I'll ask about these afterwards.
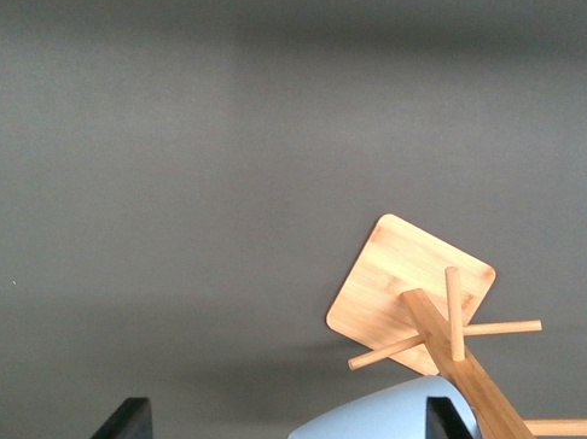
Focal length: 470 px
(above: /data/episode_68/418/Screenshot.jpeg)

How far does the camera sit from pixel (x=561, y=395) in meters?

I'd estimate 0.573 meters.

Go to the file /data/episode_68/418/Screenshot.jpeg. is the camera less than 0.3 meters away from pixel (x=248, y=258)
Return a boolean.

false

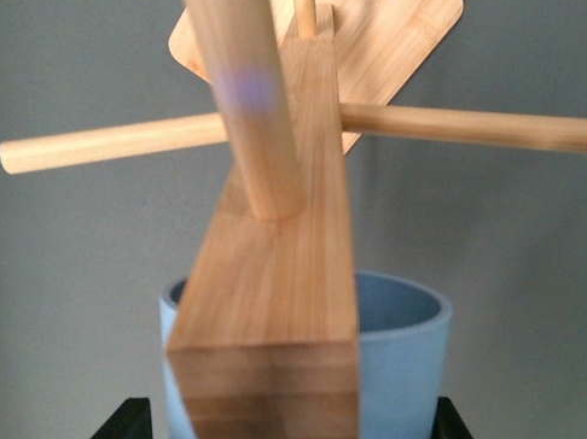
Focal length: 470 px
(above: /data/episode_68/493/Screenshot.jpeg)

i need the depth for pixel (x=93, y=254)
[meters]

Its depth is about 0.477 meters.

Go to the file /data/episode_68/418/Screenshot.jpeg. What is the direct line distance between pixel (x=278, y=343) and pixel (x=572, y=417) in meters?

Just about 0.396 meters.

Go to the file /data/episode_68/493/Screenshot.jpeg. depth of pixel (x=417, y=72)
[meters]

Estimated at 0.364 meters.

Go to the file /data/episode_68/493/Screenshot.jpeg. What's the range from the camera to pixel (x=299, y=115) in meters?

Pixel (x=299, y=115) sits about 0.129 meters away.

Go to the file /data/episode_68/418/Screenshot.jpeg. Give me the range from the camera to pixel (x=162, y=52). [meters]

0.568 meters.

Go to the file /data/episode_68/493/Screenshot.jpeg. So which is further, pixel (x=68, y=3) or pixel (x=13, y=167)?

Pixel (x=68, y=3) is farther.

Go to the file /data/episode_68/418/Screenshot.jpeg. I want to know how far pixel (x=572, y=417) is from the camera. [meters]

Depth: 0.575 meters.

